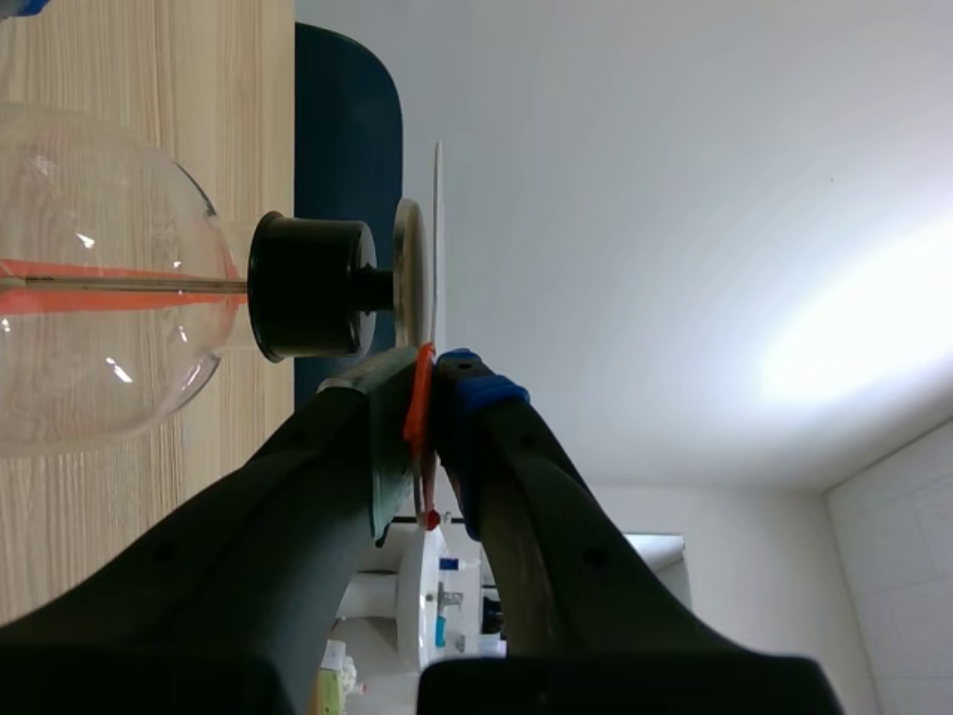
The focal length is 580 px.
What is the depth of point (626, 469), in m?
2.36
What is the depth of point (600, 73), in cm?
96.6
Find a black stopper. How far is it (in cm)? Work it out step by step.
Pixel: (319, 286)
Opposite edges: (247, 286), (392, 286)
Size in pixels = 392 - 247 = 145 px
True size ≈ 3.4 cm
Distance from the camera = focal length · true size / size in pixels = 580 · 3.4 / 145 = 13.6 cm
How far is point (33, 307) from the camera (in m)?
0.12
